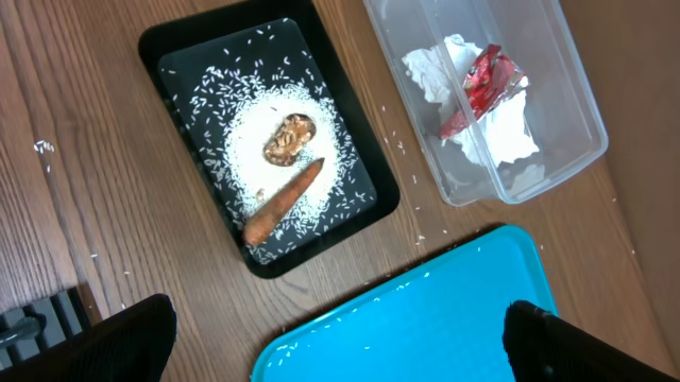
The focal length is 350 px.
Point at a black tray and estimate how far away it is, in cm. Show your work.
Pixel: (183, 44)
Opposite edges: (194, 161), (350, 84)
Size in the image = √((350 − 194)² + (161 − 84)²) = 174 px
Physical size ≈ 18.8 cm
Distance = focal length × physical size ÷ size in the image = 350 × 18.8 ÷ 174 = 37.8 cm
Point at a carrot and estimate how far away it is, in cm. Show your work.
Pixel: (268, 216)
Opposite edges: (246, 243), (312, 162)
Size in the image = √((312 − 246)² + (243 − 162)²) = 104 px
Physical size ≈ 11.3 cm
Distance = focal length × physical size ÷ size in the image = 350 × 11.3 ÷ 104 = 38.0 cm
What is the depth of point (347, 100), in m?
0.397
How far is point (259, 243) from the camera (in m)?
0.356
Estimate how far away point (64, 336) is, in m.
0.300
